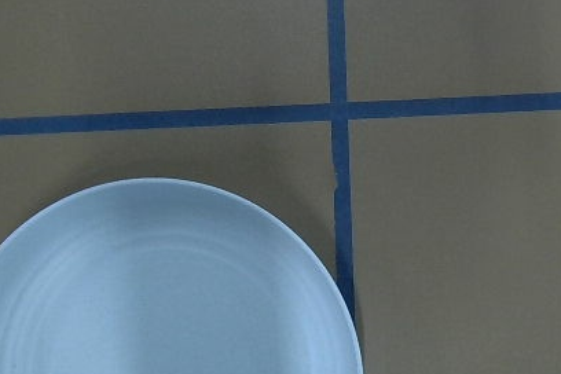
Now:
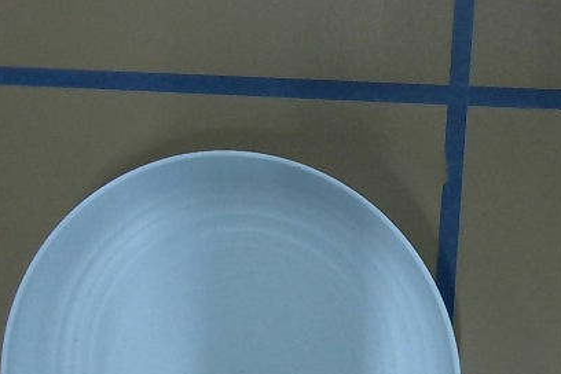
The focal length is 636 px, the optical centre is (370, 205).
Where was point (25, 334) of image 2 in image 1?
out of view
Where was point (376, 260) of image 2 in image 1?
[280, 263]
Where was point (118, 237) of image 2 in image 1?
[45, 267]
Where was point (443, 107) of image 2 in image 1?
[327, 123]
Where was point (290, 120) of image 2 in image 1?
[194, 146]
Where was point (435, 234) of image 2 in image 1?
[331, 235]
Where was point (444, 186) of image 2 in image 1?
[336, 192]
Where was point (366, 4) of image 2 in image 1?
[251, 39]
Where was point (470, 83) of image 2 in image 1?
[349, 99]
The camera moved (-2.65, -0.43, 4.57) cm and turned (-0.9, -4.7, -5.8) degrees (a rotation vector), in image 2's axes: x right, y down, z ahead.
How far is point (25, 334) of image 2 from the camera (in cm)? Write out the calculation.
In image 1: out of view, so can't triangulate
Depth ≈ 31.9 cm
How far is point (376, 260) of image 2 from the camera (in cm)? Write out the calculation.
In image 1: (280, 263)
Lens distortion: small
With the camera's turn undone = (280, 263) rotated by (0.9, 4.7, 5.8) degrees = (328, 246)
Disparity in x = 328 - 376 = -48 px
Pixels from centre = 328 - 370 = -42 px
Depth = (focal length · move right - pixels from centre · move ahead) / disparity = (636 · (-2.65) - (-42) · 4.57) / (-48) = (-1685.4 - (-191.94)) / (-48) = -1493.46 / (-48) = 31.1 cm
